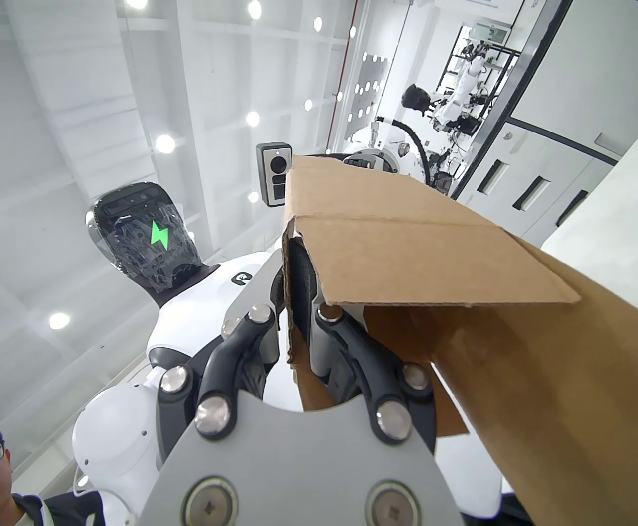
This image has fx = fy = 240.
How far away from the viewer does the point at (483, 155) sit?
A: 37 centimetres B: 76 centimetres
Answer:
B
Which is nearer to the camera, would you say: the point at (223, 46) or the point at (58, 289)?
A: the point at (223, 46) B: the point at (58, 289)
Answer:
B
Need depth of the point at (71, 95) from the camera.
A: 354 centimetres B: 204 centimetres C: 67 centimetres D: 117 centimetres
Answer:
B
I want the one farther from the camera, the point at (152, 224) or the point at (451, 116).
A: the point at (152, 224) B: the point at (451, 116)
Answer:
B
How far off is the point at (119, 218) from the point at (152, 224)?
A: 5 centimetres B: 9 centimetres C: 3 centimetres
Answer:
A
